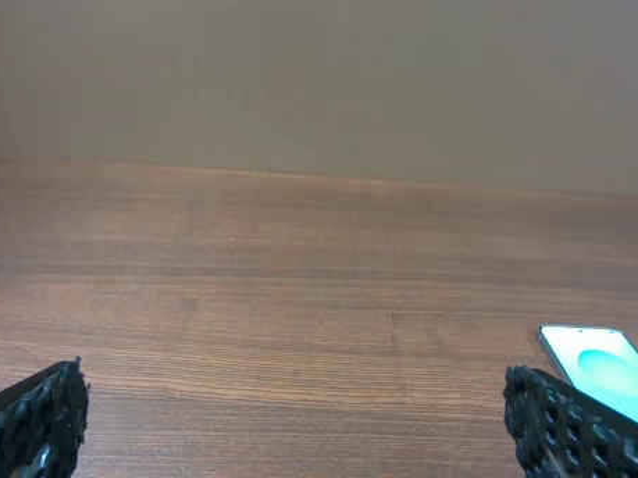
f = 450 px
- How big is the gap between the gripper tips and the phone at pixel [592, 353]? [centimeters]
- 34 centimeters
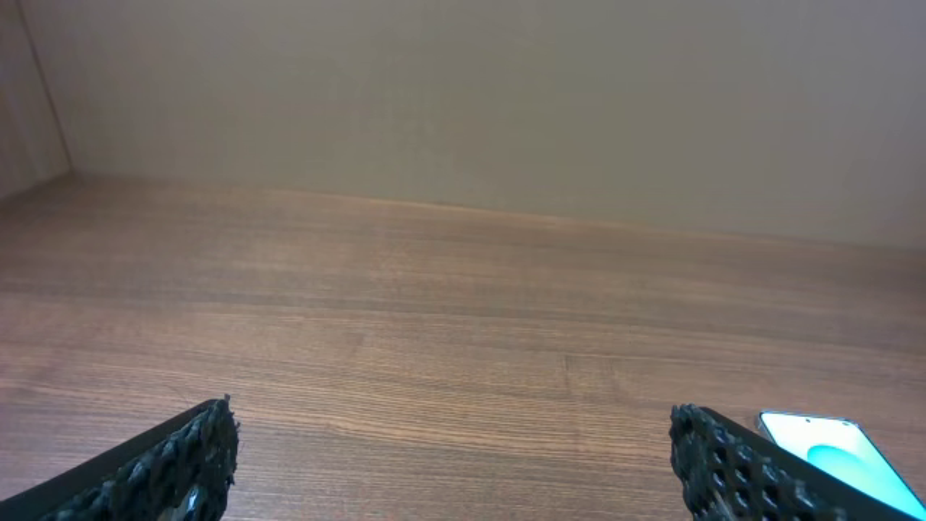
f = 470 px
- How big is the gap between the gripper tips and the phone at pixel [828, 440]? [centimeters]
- 34 centimeters
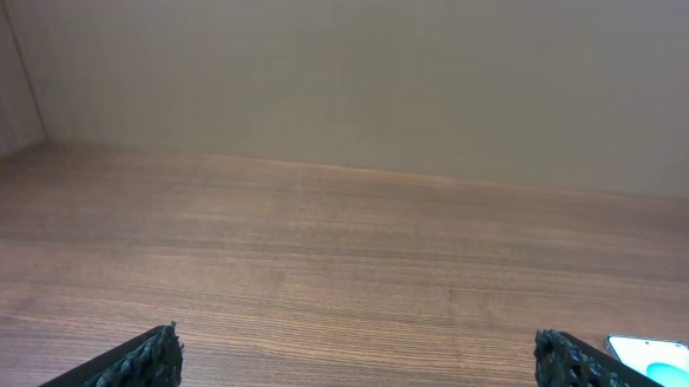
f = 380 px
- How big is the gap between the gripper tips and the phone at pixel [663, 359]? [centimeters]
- 34 centimeters
